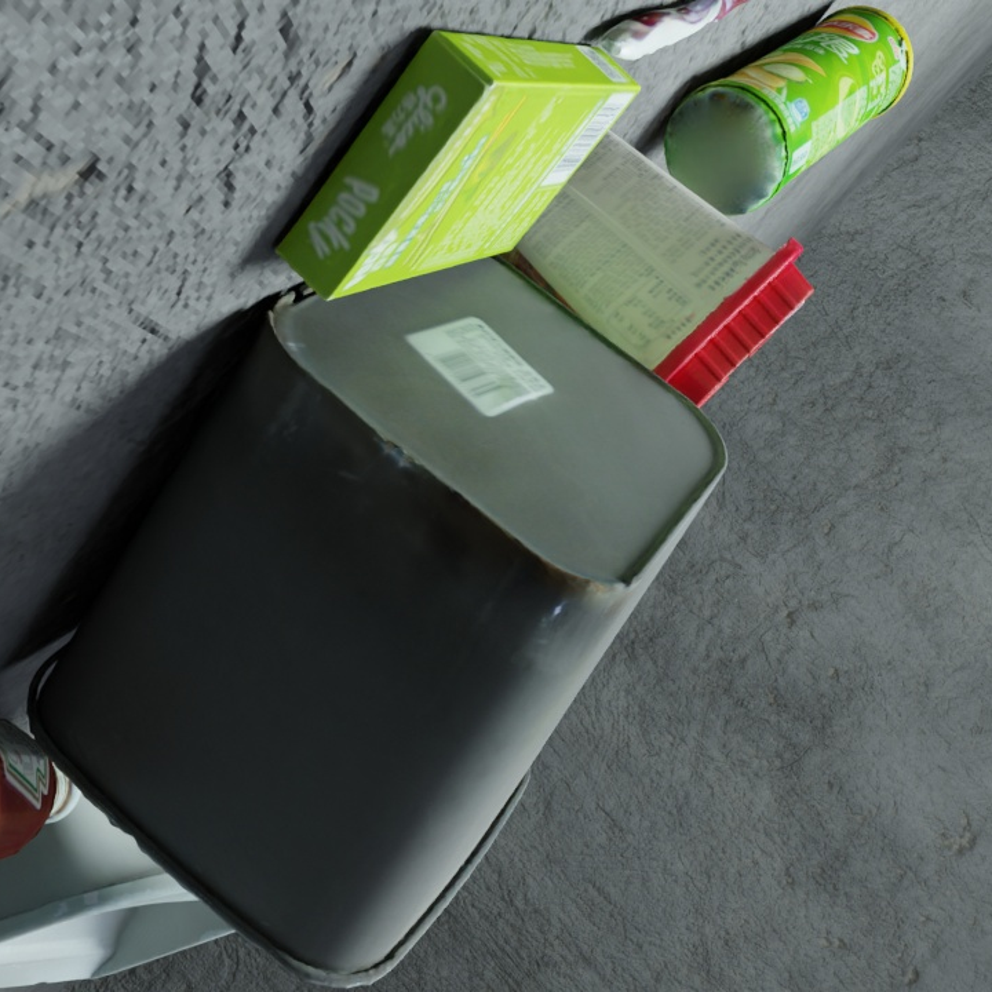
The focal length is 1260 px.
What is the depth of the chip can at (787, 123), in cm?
73.7
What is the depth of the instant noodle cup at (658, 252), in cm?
58.6
